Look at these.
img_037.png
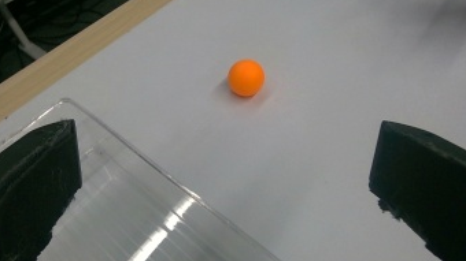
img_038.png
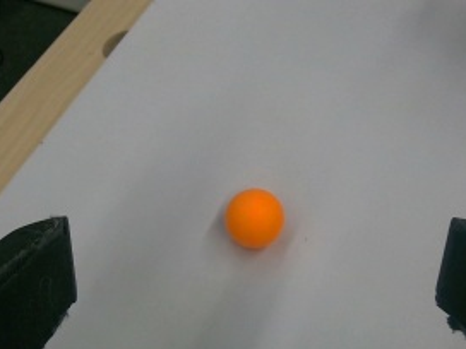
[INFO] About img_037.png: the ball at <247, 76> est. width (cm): 4.1
